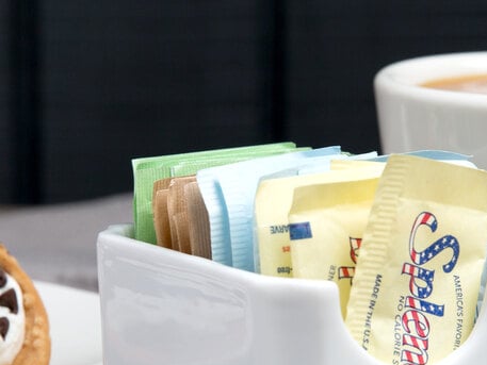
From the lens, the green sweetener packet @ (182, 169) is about 51.1 cm away.
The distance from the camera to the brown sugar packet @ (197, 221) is 49.2 cm.
